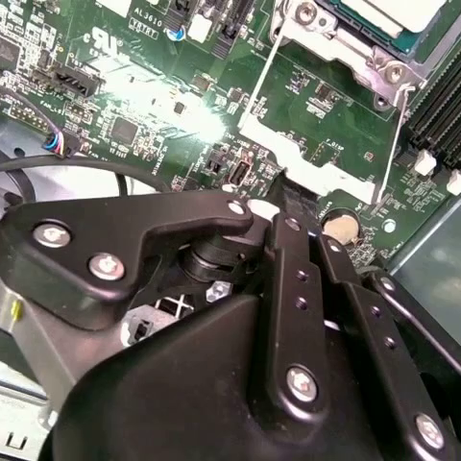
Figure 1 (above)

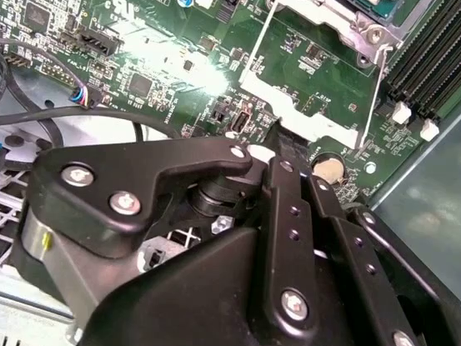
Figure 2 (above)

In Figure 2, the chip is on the left.
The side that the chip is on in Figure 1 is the left.
